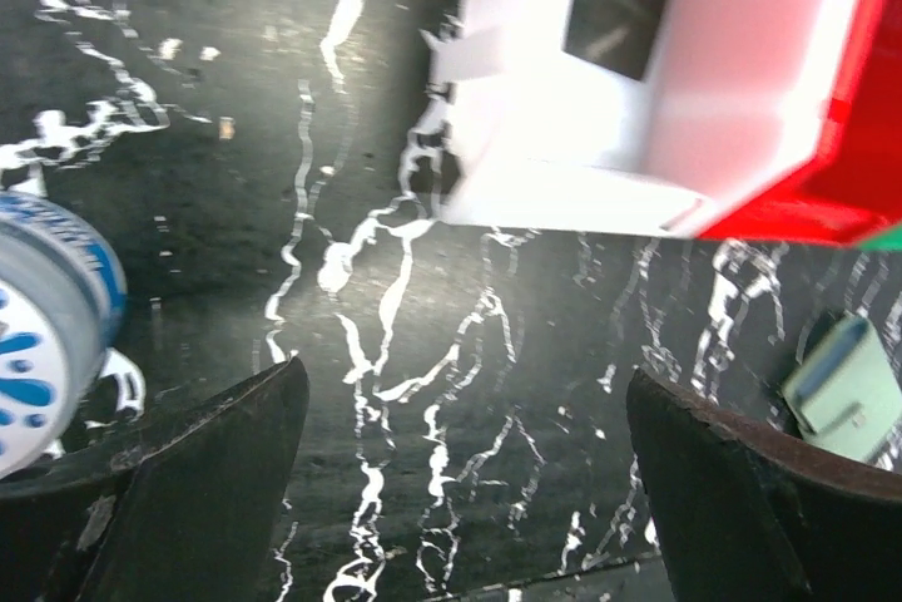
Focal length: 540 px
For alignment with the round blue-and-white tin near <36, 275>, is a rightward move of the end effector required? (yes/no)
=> no
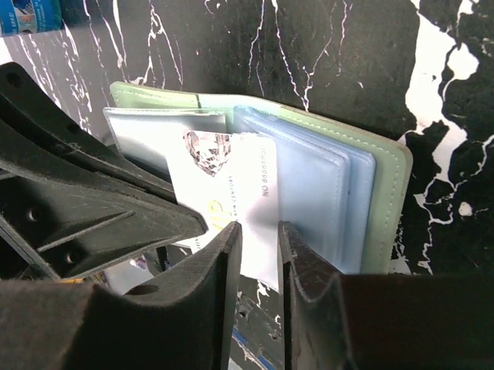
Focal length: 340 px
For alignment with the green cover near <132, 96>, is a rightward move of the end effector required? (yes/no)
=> no
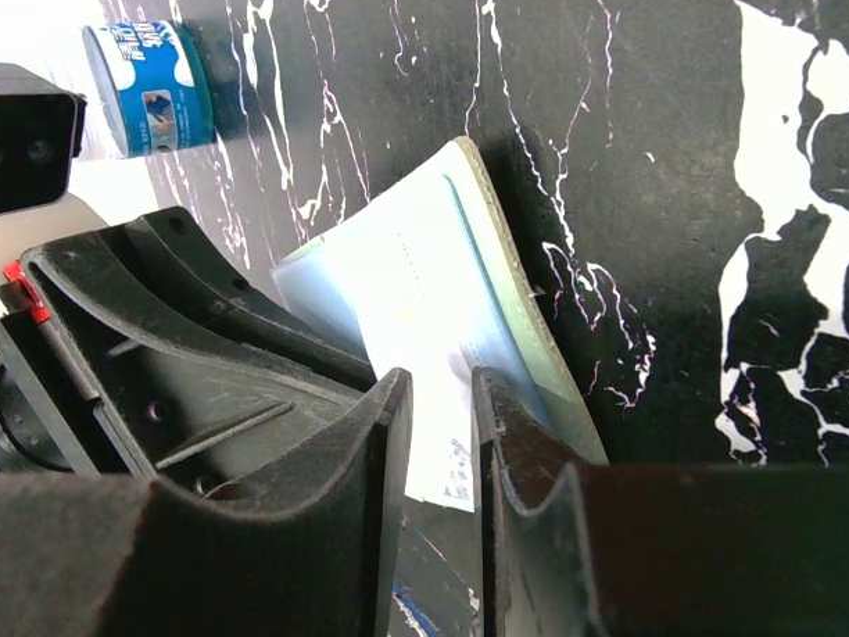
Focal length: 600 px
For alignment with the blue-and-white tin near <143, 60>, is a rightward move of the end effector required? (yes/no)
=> no
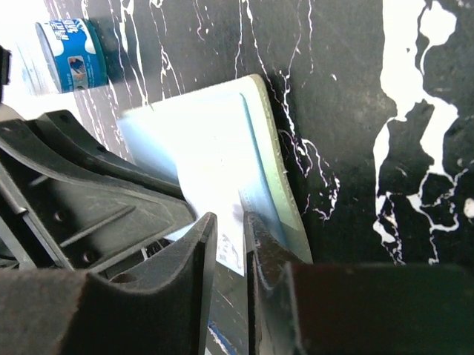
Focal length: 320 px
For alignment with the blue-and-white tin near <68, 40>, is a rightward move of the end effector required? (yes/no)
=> no
